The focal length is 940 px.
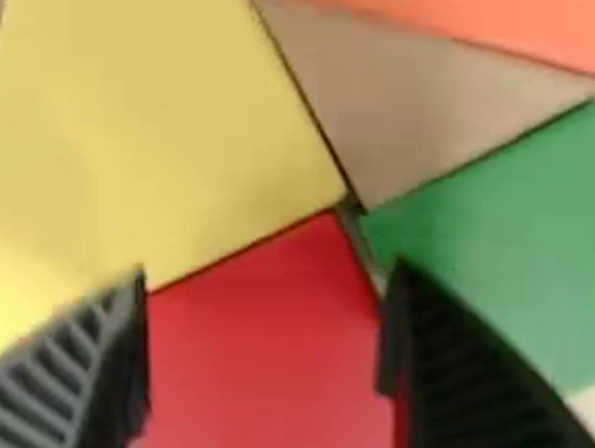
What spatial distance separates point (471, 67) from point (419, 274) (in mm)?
25

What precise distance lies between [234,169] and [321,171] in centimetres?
1.0

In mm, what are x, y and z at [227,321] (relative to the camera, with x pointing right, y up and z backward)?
(-9, -12, -117)

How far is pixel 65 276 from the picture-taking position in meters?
0.116

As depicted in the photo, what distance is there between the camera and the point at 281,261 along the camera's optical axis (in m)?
0.114

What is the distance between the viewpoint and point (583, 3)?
107mm

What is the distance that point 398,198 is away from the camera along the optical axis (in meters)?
0.114

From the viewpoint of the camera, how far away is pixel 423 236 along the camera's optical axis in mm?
116

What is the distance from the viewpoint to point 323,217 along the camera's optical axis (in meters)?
0.113

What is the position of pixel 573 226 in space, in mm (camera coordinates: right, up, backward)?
(33, 0, -115)

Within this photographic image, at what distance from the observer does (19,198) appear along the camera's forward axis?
11.3 cm

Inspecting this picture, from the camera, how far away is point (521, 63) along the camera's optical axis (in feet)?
0.358

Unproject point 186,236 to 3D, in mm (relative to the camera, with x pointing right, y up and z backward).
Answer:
(-14, -2, -114)

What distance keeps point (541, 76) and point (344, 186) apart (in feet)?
0.085

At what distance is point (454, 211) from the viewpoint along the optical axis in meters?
0.114

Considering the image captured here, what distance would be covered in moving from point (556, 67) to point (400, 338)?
36 mm

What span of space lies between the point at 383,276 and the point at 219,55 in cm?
3.4
